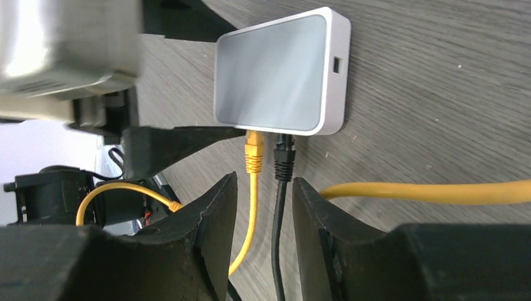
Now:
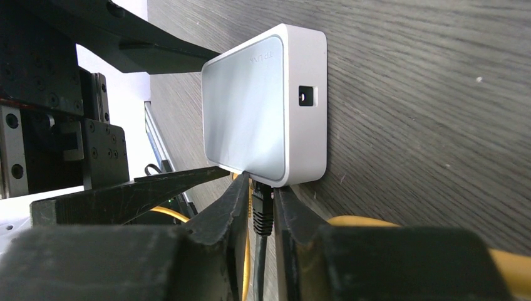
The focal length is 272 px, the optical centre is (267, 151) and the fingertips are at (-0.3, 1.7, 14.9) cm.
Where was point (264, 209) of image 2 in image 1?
[289, 159]
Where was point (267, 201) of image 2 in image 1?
[291, 152]
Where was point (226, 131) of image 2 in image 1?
[249, 95]
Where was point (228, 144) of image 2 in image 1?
[250, 106]
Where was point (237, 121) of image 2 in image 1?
[267, 85]
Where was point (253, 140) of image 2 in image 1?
[285, 99]
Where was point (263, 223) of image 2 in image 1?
[286, 171]
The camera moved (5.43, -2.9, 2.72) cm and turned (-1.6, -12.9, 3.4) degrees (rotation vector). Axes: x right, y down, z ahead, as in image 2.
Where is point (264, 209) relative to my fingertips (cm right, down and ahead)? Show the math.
In image 1: (289, 159)
Lens distortion: small
Without the rotation = (289, 159) rotated by (1.6, 12.9, -3.4) degrees = (353, 148)
Shift in x = 353 − 264 = 89 px
Pixels from centre = 353 − 267 = 86 px
Depth = (focal length × move right − pixels from centre × move ahead) ÷ shift = (272 × 5.43 − 86 × 2.72) ÷ 89 = (1476.96 − 233.92) ÷ 89 = 1243.04 ÷ 89 = 14.0 cm
Right of the camera = (x − centre x) × depth ÷ focal length = (264 − 267) × 14.0 ÷ 272 = -0.2 cm
Down from the camera = (y − centre y) × depth ÷ focal length = (209 − 151) × 14.0 ÷ 272 = 3.0 cm
From the fingertips = (right, down, depth) − fingertips = (-0.2, 3.0, 14.0) − (-0.3, 1.7, 14.9) = (0.1, 1.3, -0.9) cm
Between the fingers? yes
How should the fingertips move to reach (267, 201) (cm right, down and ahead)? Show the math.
In image 1: (291, 152)
Lens distortion: small
Without the rotation = (291, 152) rotated by (1.6, 12.9, -3.4) degrees = (355, 141)
Shift in x = 355 − 267 = 88 px
Pixels from centre = 355 − 267 = 88 px
Depth = (focal length × move right − pixels from centre × move ahead) ÷ shift = (272 × 5.43 − 88 × 2.72) ÷ 88 = (1476.96 − 239.36) ÷ 88 = 1237.6 ÷ 88 = 14.1 cm
Right of the camera = (x − centre x) × depth ÷ focal length = (267 − 267) × 14.1 ÷ 272 = 0.0 cm
Down from the camera = (y − centre y) × depth ÷ focal length = (201 − 151) × 14.1 ÷ 272 = 2.6 cm
From the fingertips = (right, down, depth) − fingertips = (0.0, 2.6, 14.1) − (-0.3, 1.7, 14.9) = (0.3, 0.9, -0.8) cm
Between the fingers? yes
